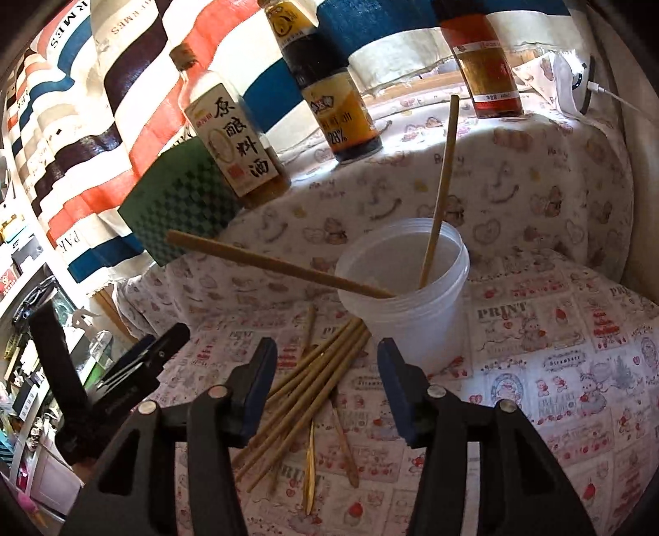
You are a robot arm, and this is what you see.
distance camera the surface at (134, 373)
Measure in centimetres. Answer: 12.7 centimetres
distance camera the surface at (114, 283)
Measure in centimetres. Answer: 53.9 centimetres
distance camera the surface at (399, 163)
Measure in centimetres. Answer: 21.5 centimetres
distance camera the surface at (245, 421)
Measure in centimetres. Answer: 6.9 centimetres
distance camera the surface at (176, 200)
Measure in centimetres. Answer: 26.5 centimetres
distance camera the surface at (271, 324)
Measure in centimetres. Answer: 35.2 centimetres
